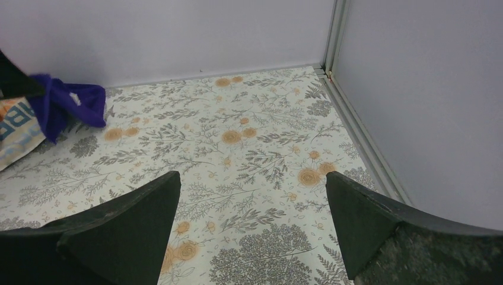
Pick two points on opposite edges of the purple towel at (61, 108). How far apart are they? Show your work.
Actual size ≈ 14.4 cm
Endpoints: (32, 108), (104, 108)
Size in the image = 104 − 32 = 72 px
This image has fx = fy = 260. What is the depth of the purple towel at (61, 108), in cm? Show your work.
Distance from the camera = focal length × actual size ÷ size in the image = 260 × 14.4 ÷ 72 = 52.0 cm
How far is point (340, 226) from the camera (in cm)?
12.6
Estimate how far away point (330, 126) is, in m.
0.552
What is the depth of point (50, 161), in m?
0.516
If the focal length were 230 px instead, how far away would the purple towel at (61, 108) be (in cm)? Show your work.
Distance from the camera = focal length × actual size ÷ size in the image = 230 × 14.4 ÷ 72 = 46.0 cm
